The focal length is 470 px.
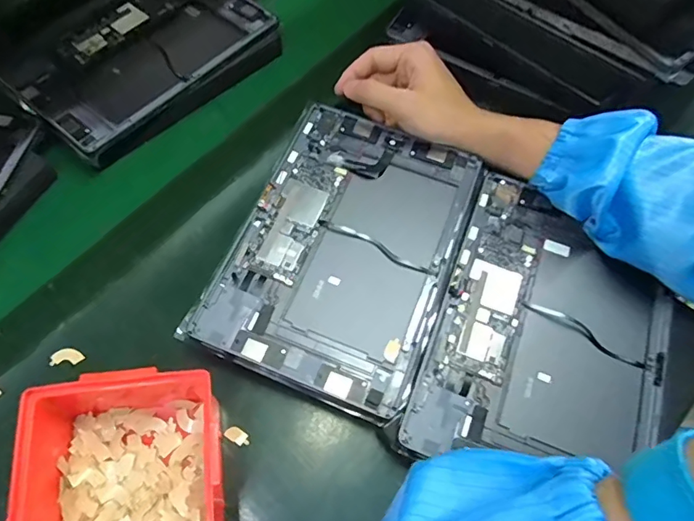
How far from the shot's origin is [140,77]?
0.49 m

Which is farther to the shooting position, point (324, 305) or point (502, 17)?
point (502, 17)

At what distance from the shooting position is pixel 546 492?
15.2 centimetres

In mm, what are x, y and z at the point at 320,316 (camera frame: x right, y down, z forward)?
(-22, 46, 368)

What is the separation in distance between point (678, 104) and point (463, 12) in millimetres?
212

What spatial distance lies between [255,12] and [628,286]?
45.9 cm

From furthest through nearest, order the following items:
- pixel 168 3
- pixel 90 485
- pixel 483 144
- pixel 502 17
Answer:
pixel 168 3 → pixel 502 17 → pixel 483 144 → pixel 90 485

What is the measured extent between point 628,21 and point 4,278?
549mm

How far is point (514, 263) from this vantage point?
405 mm

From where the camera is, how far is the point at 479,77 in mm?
523

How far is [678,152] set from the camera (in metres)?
0.38

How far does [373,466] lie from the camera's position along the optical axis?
0.33m

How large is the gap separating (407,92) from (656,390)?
12.09 inches

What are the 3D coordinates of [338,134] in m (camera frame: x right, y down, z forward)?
(-0.011, -0.116, 0.459)

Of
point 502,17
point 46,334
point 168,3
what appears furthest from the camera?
point 168,3

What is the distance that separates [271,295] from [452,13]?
1.149 ft

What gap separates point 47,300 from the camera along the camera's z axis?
1.214 feet

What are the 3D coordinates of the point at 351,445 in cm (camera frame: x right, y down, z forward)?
(0.2, 13.8, 33.9)

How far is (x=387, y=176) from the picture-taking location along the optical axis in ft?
1.45

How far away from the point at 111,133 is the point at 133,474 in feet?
1.02

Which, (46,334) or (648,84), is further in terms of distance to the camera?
(648,84)

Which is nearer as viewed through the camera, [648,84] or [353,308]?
[353,308]

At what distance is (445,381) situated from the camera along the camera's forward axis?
13.71 inches
